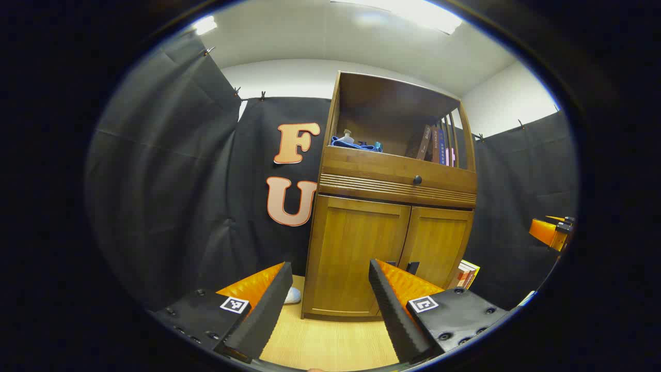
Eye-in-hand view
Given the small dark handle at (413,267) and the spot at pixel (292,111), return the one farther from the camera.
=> The spot at pixel (292,111)
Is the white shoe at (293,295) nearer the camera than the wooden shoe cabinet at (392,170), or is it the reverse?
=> The wooden shoe cabinet
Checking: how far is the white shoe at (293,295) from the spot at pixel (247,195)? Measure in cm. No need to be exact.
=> 73 cm
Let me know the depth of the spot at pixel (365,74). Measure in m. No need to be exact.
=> 0.55 m
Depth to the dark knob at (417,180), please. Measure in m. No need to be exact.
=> 0.44 m
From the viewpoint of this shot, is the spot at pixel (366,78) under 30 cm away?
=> No
